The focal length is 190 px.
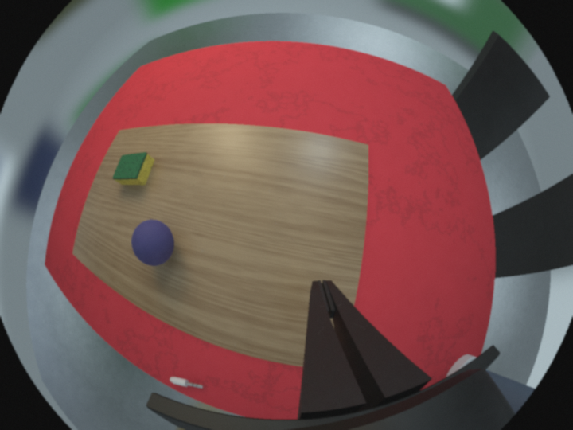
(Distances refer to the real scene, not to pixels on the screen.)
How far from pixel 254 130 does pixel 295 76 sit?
202 mm

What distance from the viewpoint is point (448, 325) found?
200 mm

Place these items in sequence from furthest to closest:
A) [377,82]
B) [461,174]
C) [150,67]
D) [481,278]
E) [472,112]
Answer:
[472,112]
[150,67]
[377,82]
[461,174]
[481,278]

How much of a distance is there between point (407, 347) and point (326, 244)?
0.713 feet

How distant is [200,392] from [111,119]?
2.572ft

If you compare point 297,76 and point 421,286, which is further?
point 297,76

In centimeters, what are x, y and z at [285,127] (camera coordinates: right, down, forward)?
(-0.2, -15.6, 31.3)

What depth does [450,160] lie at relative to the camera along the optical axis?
0.958 feet

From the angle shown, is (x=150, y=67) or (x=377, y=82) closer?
(x=377, y=82)

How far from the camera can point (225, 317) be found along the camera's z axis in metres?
0.223

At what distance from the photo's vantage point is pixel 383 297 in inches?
8.93

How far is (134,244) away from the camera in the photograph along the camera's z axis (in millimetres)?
189

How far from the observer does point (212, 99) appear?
1.146ft

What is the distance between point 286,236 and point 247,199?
8.0 cm

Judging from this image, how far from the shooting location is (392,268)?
238mm

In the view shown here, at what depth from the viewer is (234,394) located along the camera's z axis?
186 millimetres

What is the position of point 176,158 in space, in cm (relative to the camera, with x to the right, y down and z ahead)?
(-20.6, -10.5, 30.1)
